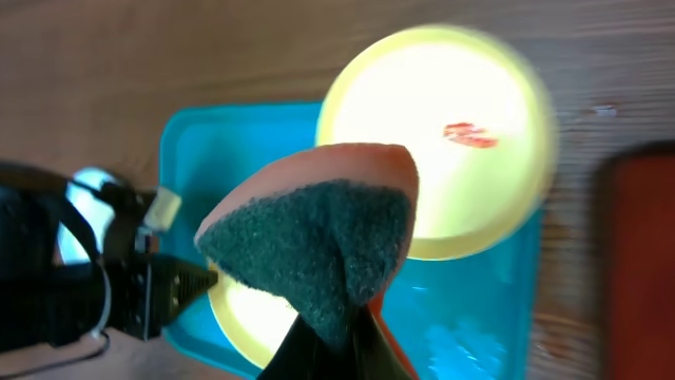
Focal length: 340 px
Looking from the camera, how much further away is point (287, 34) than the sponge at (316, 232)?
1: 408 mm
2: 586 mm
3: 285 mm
3
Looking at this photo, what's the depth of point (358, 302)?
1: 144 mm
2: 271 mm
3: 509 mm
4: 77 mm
4
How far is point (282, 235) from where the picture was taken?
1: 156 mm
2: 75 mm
2
